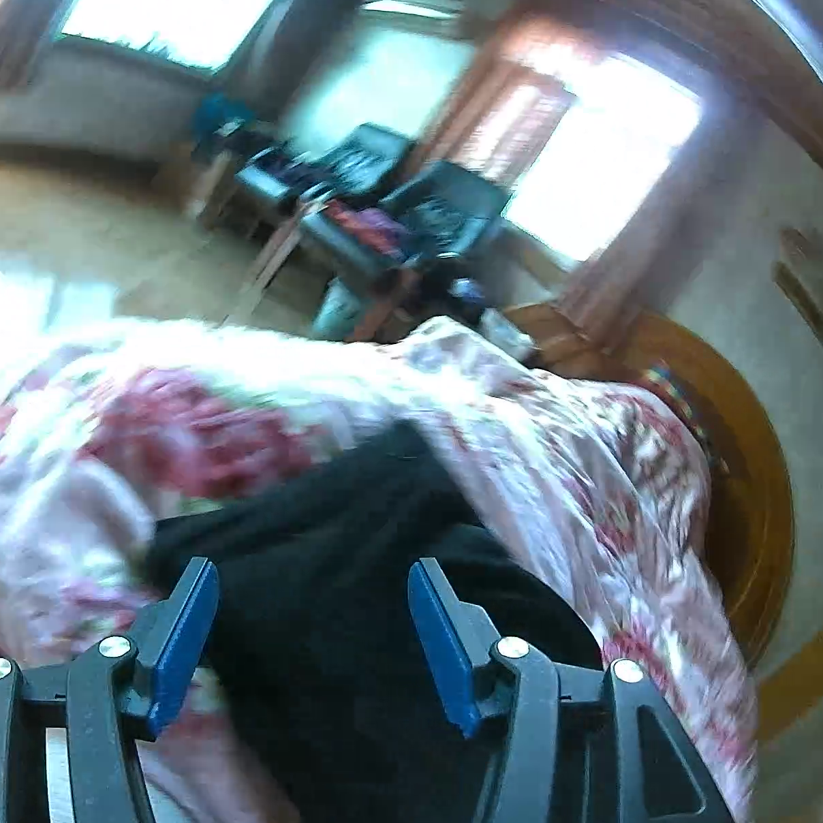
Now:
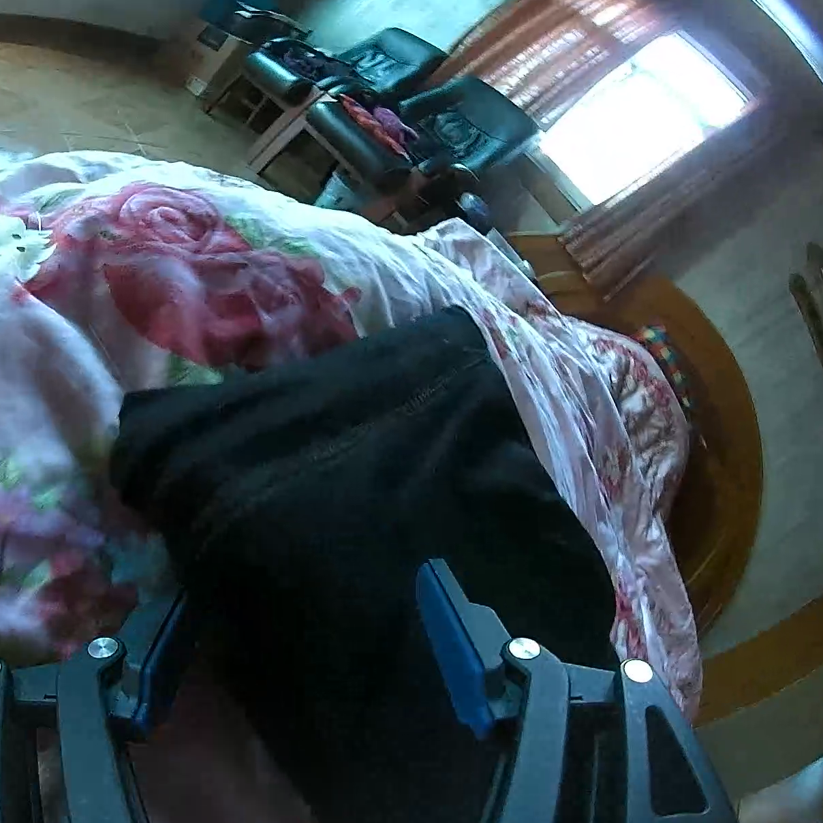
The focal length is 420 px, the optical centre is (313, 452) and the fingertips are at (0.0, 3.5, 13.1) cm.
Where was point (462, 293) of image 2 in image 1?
[419, 404]
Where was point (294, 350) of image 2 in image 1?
[269, 480]
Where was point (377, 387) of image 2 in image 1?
[327, 501]
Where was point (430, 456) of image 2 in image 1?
[372, 547]
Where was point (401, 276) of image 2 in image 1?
[358, 404]
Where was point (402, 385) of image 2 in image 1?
[348, 496]
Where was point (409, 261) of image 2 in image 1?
[366, 388]
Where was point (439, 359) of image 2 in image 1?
[380, 471]
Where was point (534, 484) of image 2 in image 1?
[483, 554]
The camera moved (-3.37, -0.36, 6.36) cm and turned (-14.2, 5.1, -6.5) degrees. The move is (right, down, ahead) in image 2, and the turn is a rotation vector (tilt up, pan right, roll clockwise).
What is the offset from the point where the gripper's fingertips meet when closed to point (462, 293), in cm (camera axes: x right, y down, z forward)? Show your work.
Same point in image 1: (419, 404)
Lens distortion: too large to triangulate
Depth ≈ 24.8 cm
Right of the camera ≈ 9.8 cm
Down from the camera ≈ -10.4 cm
From the fingertips = (right, down, depth) − fingertips = (9.8, -10.4, 24.8) − (0.0, 3.5, 13.1) = (9.8, -13.9, 11.7) cm
Would the fingertips close on that exact spot? no
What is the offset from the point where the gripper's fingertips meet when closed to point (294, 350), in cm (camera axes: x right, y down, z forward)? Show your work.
Same point in image 1: (269, 480)
Lens distortion: small
With the camera's turn undone = (269, 480) rotated by (14.2, -5.1, 6.5) degrees = (233, 367)
Disparity in x = 233 − 294 = -61 px
Pixels from centre = 233 − 313 = -80 px
Depth = (focal length × move right − pixels from centre × move ahead) / disparity = (420 × (-3.37) − (-80) × 6.36) / (-61) = (-1415.4 − (-508.8)) / (-61) = -906.6 / (-61) = 14.9 cm
Right of the camera = (x − centre x) × depth / focal length = (294 − 313) × 14.9 / 420 = -0.7 cm
Down from the camera = (y − centre y) × depth / focal length = (350 − 452) × 14.9 / 420 = -3.6 cm
From the fingertips = (right, down, depth) − fingertips = (-0.7, -3.6, 14.9) − (0.0, 3.5, 13.1) = (-0.7, -7.1, 1.8) cm
Would the fingertips close on that exact spot? no
